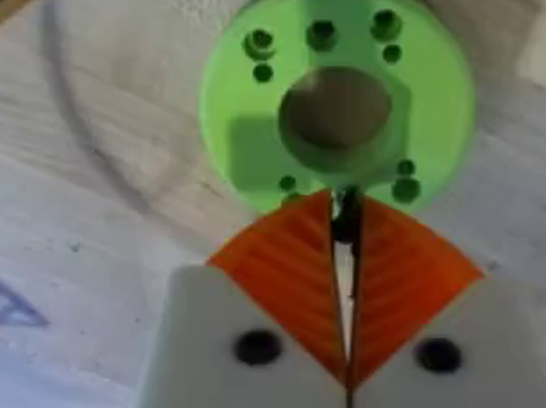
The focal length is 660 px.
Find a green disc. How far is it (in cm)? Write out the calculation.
Position in the image: (337, 95)
Edges: (202, 94), (473, 90)
Span in pixels = sqrt((473 - 202)^2 + (94 - 90)^2) = 271 px
Real span ≈ 8.5 cm
Distance from the camera = focal length * real span / span in pixels = 660 * 8.5 / 271 = 20.7 cm
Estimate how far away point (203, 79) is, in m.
0.204
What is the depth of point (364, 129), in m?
0.230
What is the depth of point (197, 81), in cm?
22.5
